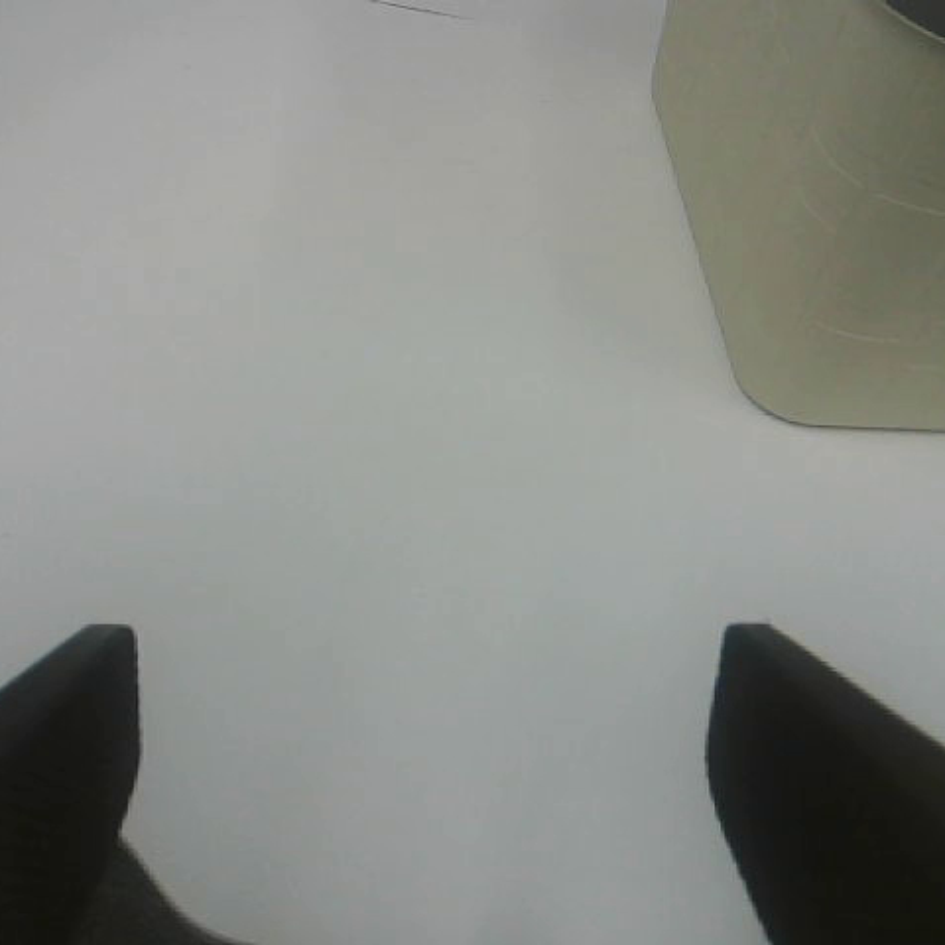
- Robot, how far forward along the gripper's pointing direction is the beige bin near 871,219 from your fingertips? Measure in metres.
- 0.274 m or so.
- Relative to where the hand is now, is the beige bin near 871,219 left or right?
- I'd say right.
